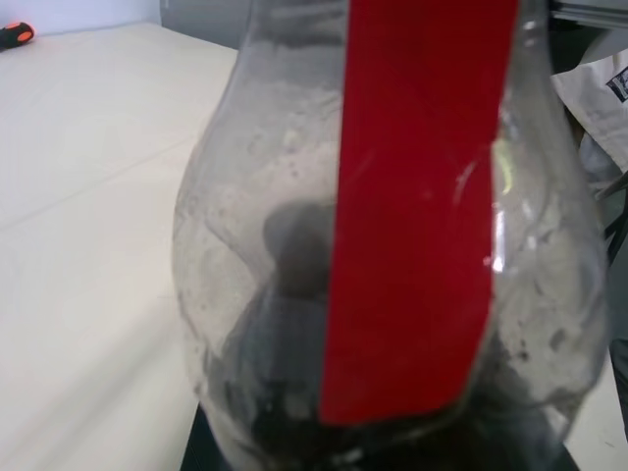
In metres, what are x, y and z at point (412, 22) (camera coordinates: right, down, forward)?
(0.023, -0.050, 0.088)

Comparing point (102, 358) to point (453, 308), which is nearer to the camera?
point (453, 308)

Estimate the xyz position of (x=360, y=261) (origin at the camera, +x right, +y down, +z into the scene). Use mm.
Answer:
(11, 6, 94)

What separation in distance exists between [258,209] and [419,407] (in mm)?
113

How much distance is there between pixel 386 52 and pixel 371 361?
73 mm

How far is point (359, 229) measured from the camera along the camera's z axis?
0.312 feet

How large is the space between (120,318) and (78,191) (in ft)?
0.471

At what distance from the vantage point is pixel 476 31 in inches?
3.40

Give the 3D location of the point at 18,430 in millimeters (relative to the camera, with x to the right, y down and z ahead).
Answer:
(-135, 88, 175)

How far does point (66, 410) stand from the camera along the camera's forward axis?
0.609ft

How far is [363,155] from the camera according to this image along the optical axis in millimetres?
97

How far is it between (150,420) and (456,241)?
17.5 cm

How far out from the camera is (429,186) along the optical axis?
92 mm

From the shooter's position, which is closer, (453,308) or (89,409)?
(453,308)

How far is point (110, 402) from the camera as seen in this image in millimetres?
192

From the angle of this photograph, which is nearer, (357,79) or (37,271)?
(357,79)

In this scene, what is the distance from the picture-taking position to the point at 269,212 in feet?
0.517

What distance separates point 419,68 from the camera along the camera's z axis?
0.295 feet

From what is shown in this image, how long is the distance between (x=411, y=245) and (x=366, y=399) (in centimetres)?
3.7

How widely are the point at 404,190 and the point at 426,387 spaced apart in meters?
0.045

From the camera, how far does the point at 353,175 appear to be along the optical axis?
97 mm
